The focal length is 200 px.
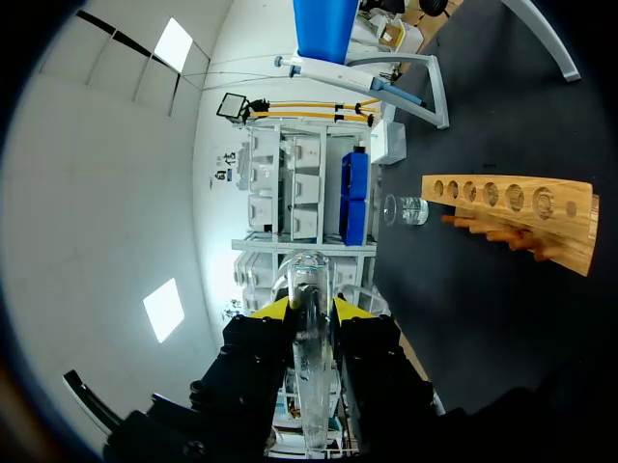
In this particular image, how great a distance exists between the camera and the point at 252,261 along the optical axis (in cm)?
206.3

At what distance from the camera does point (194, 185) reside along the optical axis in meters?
2.36

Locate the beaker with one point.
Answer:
[406,209]

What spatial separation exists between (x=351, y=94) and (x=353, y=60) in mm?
2283

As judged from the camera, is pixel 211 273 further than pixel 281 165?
Yes

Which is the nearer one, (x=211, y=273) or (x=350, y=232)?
(x=350, y=232)

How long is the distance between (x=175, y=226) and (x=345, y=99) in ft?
8.39

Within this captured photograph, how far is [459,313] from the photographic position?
0.24 metres

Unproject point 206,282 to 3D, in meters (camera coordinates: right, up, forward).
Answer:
(-1.571, -0.831, 2.623)

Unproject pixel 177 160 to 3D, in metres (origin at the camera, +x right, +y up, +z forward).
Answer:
(-1.628, 0.780, 1.958)

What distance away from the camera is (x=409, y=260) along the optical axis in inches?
18.01

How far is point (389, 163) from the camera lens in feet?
1.90

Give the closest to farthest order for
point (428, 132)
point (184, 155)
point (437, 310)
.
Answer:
point (437, 310), point (428, 132), point (184, 155)

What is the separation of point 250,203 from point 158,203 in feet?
3.58

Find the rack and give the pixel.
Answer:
(512, 207)

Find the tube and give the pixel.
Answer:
(311,280)

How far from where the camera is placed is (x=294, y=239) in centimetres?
199.0

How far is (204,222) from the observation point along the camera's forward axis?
2.45m

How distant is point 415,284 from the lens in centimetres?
41.4

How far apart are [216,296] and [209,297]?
155mm
